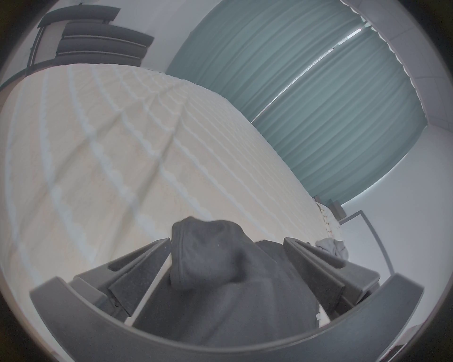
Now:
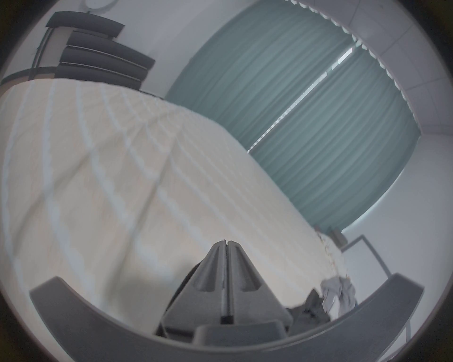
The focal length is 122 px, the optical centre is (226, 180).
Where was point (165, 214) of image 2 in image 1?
[180, 156]
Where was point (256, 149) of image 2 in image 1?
[260, 119]
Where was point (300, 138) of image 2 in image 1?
[304, 109]
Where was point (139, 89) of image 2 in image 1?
[140, 66]
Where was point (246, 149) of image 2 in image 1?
[250, 120]
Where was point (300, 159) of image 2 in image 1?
[303, 131]
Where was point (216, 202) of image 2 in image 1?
[219, 154]
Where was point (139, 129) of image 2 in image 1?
[153, 98]
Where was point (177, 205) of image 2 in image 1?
[188, 151]
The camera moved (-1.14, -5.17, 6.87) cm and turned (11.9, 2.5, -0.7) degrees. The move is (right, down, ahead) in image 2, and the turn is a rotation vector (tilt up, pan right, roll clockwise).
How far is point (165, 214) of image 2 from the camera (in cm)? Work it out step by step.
Match in image 1: (180, 156)
Lens distortion: too large to triangulate
Depth by eye ≈ 16.5 cm
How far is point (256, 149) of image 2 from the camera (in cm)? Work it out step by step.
Match in image 1: (260, 119)
Lens distortion: too large to triangulate
Depth by eye ≈ 140.4 cm
